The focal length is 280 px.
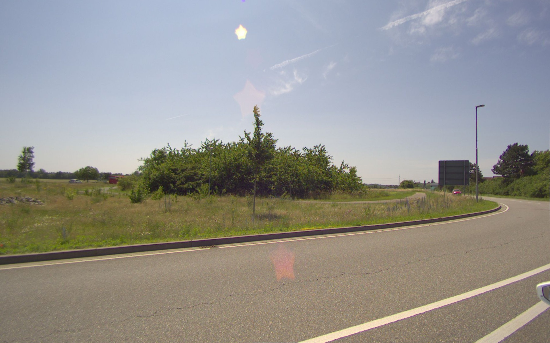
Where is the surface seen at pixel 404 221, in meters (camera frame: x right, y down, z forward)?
(4.98, 1.81, 11.07)

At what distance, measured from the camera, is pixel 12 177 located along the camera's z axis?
48.6m

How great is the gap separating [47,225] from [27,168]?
156 ft

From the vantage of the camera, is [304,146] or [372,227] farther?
[304,146]

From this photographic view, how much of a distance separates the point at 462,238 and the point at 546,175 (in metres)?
60.3

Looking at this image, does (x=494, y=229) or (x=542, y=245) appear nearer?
(x=542, y=245)

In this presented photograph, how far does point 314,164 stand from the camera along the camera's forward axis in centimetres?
3364

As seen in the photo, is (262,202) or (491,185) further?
(491,185)

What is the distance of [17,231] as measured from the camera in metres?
7.49

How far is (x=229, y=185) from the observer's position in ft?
114

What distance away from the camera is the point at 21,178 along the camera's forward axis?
51227 mm

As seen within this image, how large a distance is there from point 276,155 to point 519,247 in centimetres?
3171

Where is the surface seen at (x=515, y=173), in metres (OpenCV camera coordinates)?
(60.14, -0.04, 71.28)

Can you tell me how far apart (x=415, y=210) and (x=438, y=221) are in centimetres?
266

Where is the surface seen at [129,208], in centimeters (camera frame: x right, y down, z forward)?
(-749, 171, 1430)

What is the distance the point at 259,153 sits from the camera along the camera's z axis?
1459 centimetres

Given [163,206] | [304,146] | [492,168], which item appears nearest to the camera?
[163,206]

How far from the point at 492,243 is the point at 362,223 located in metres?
3.73

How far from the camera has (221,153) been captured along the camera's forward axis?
123ft

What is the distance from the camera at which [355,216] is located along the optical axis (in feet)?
40.3

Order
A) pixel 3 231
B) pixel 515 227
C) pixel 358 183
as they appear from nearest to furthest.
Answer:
1. pixel 3 231
2. pixel 515 227
3. pixel 358 183

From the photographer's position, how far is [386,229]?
9309 millimetres

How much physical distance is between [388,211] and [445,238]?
6.06 meters
